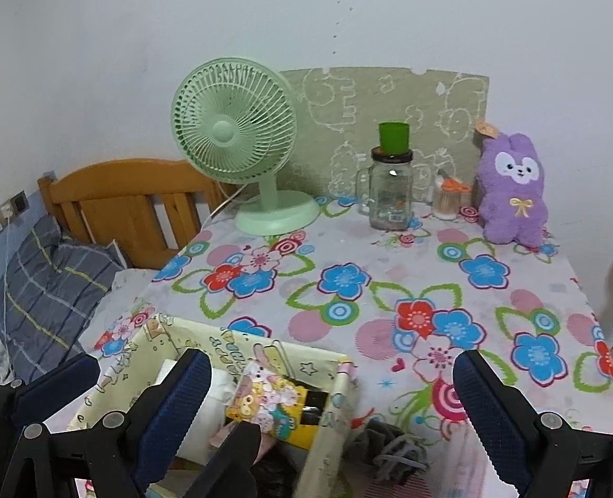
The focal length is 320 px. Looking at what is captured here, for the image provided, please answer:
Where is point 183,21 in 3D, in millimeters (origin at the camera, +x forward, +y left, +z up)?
(570, 298, 533)

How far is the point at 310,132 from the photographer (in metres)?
0.66

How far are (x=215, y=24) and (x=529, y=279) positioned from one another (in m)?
0.79

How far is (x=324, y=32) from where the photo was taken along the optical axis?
528 mm

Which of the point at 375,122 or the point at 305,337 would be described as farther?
the point at 375,122

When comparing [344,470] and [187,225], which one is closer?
[344,470]

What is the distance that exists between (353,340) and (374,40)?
1.758 ft

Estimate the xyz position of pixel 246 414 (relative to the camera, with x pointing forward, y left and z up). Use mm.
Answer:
(226, 49, -129)

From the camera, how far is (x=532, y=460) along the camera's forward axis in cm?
5.0

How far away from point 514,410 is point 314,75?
655 millimetres

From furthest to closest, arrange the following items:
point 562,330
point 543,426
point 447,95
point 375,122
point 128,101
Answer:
point 128,101, point 375,122, point 447,95, point 562,330, point 543,426

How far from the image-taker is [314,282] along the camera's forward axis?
0.46 metres

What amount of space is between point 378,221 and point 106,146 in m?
0.84

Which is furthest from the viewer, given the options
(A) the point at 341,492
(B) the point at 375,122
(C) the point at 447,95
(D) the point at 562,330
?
(B) the point at 375,122

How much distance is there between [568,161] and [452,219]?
311mm

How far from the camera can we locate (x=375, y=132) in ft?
2.02

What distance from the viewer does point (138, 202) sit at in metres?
0.87

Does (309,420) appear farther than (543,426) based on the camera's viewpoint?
Yes

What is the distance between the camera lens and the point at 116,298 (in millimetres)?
613

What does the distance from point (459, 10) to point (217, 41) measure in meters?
0.50

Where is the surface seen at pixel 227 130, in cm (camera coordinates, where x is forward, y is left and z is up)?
(44.8, 12.0, 17.8)

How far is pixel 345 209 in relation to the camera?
2.150 ft

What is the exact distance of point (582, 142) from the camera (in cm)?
45.8
